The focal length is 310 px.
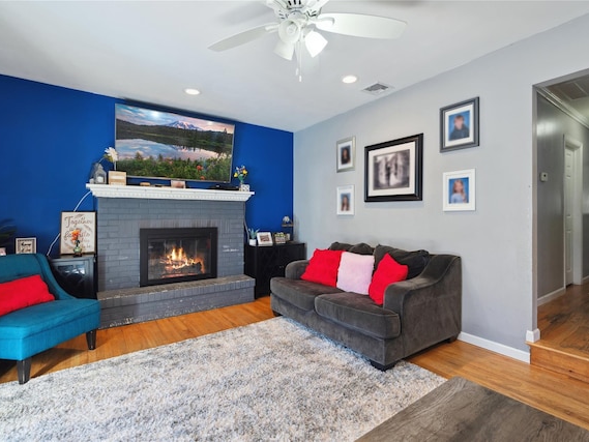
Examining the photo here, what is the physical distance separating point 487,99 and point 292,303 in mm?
2723

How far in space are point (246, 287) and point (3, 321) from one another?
2.51 m

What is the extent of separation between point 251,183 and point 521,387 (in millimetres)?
4114

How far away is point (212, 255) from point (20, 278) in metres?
2.11

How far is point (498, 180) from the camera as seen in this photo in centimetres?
265

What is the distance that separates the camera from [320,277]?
11.5ft

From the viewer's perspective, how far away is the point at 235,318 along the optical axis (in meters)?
3.70

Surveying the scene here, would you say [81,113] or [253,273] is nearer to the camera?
[81,113]

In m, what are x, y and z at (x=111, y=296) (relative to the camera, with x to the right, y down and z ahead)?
(-2.04, 0.85, 3.50)

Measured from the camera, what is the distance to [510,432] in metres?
1.16

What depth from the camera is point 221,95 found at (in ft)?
12.4

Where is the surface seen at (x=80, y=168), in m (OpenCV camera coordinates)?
(-2.54, -0.63, 3.74)

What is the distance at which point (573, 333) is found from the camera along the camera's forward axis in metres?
2.61

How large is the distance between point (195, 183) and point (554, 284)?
16.2 feet

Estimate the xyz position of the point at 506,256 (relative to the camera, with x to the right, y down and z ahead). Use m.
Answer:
(1.85, 0.31, 2.60)

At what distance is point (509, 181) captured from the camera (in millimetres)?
2574

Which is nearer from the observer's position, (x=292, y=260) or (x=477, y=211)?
(x=477, y=211)

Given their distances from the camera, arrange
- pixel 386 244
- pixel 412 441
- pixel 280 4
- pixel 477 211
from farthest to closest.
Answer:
pixel 386 244
pixel 477 211
pixel 280 4
pixel 412 441

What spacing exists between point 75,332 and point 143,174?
2082 millimetres

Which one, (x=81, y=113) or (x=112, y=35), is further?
(x=81, y=113)

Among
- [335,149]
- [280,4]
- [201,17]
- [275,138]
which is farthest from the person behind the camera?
[275,138]

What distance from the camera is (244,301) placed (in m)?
4.33

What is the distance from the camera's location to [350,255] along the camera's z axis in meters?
3.42
